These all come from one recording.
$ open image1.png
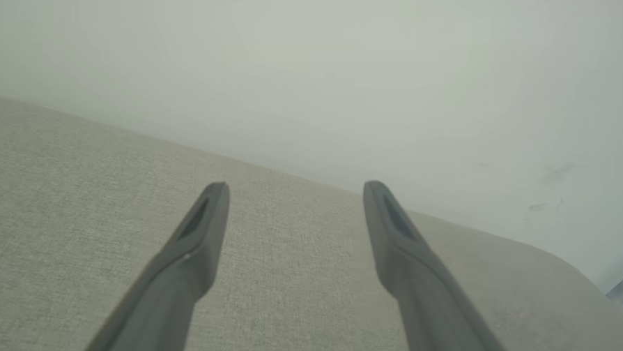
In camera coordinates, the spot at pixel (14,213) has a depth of 25.1cm.
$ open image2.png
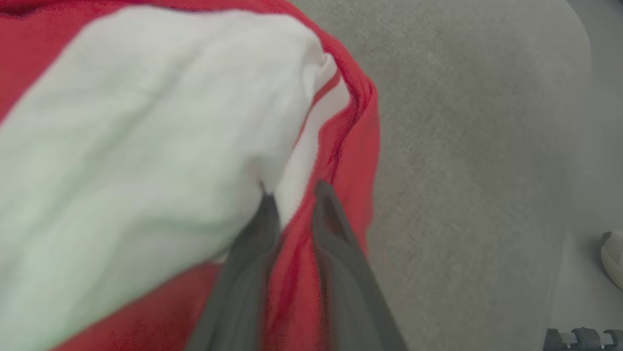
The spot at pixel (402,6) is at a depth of 23.1cm.
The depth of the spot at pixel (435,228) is 15.2cm.
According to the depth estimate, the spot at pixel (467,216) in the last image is 16.1cm from the camera.
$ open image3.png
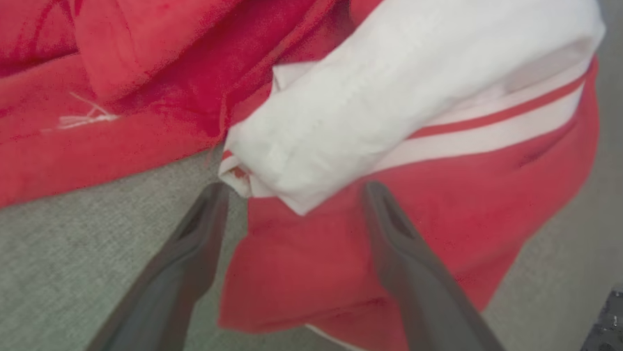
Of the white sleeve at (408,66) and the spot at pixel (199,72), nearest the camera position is the white sleeve at (408,66).
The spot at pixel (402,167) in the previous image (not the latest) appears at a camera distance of 16.1cm.
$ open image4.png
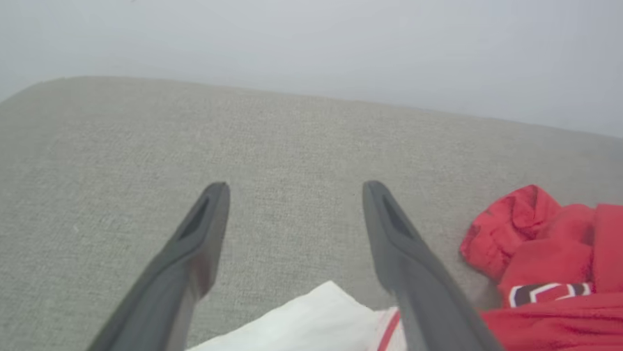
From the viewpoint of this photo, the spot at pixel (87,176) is 27.2cm away.
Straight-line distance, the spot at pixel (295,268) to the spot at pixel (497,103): 55.1cm.
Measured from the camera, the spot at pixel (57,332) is 18.1cm away.
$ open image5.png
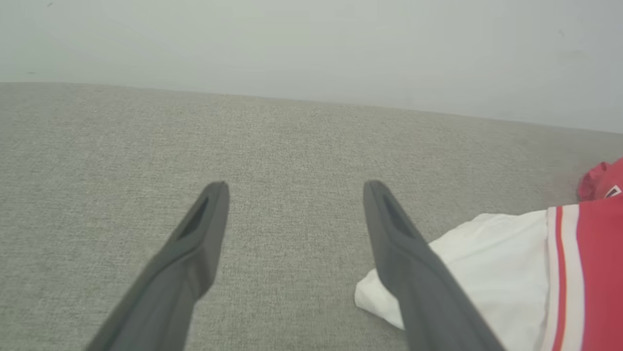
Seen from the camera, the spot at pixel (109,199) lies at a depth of 23.3cm.
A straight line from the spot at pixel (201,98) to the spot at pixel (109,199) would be 19.7cm long.
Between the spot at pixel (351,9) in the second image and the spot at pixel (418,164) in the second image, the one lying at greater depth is the spot at pixel (351,9) in the second image.
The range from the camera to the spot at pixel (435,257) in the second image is 14.5cm.
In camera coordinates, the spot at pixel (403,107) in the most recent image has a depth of 61.3cm.
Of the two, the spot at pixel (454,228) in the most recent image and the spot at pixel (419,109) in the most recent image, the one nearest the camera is the spot at pixel (454,228) in the most recent image.
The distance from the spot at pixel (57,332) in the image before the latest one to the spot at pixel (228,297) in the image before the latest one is 9.3cm.
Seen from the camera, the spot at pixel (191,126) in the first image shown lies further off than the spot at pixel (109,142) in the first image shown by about 20.5cm.
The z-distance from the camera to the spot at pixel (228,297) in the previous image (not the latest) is 20.7cm.
